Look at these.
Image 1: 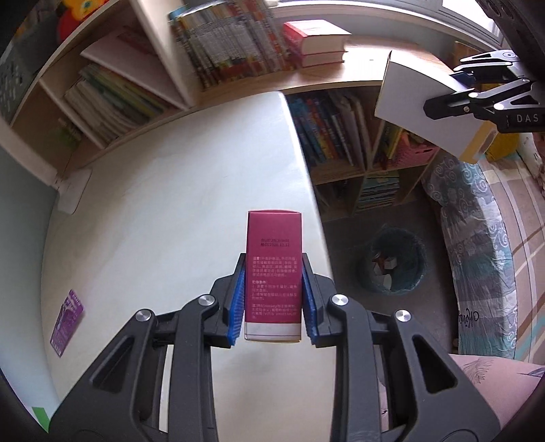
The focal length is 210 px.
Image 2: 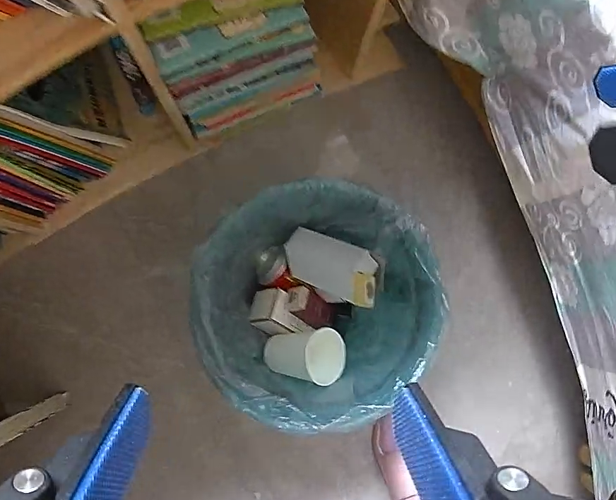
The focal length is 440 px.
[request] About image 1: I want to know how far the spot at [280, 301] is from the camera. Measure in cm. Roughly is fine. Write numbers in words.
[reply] nine centimetres
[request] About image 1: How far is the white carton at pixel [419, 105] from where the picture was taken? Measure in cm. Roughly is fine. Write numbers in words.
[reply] thirteen centimetres
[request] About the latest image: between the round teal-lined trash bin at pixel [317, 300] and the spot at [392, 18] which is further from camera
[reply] the spot at [392, 18]
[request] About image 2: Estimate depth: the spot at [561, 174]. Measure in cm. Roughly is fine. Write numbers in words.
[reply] forty-five centimetres
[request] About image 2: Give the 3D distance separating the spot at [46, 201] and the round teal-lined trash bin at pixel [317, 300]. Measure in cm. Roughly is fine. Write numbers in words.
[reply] forty-four centimetres
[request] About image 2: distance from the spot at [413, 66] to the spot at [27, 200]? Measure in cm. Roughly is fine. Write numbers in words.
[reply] sixty-nine centimetres
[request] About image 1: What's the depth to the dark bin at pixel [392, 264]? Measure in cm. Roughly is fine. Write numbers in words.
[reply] seventy-seven centimetres
